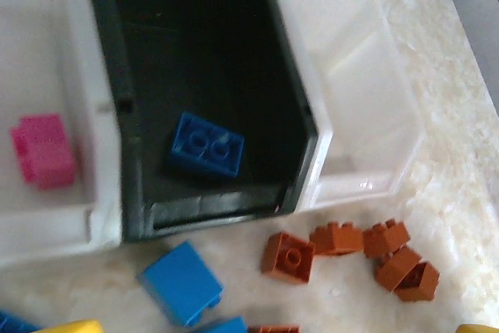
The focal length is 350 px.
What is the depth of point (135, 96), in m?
0.247
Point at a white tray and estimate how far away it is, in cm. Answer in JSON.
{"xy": [75, 54], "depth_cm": 16.5}
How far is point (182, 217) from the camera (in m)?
0.207
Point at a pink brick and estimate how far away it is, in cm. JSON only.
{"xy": [42, 150], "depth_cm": 18.0}
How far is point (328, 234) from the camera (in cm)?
27.6
